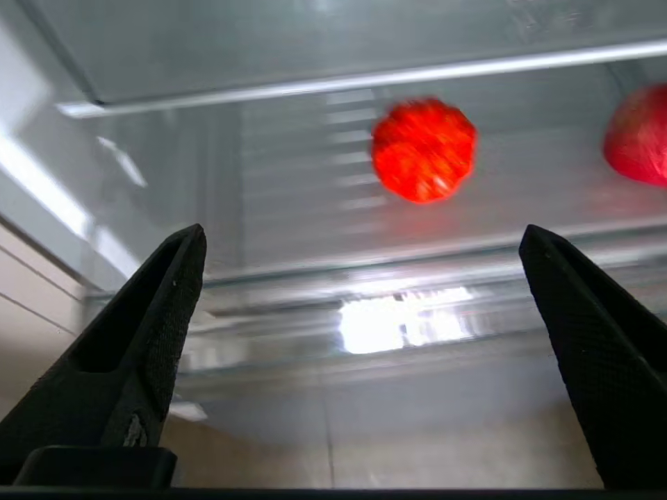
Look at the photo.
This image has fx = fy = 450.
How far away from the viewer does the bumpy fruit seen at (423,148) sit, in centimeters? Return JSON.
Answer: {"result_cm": 36}
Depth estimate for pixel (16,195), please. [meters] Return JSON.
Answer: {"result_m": 0.25}
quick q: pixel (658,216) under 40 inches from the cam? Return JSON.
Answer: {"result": true}
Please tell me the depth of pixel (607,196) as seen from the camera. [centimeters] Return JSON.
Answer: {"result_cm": 39}
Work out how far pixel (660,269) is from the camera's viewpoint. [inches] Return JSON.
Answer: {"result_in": 16}
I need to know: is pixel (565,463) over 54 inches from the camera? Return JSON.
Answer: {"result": false}
